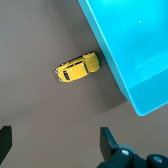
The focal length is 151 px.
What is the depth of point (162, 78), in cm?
39.3
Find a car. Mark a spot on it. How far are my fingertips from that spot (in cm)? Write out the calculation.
Where the fingertips would meet: pixel (57, 129), depth ≈ 16.4 cm
Car: pixel (77, 67), depth ≈ 35.6 cm
Ahead = object depth - fingertip depth = 35.6 - 16.4 = 19.2 cm
Right of the fingertips ≈ 3.6 cm
Down from the fingertips ≈ -7.8 cm
Straight-line distance = √(ahead² + right² + down²) = √(19.2² + 3.6² + (-7.8)²) = 21.0 cm
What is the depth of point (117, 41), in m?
0.376
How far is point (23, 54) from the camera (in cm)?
36.3
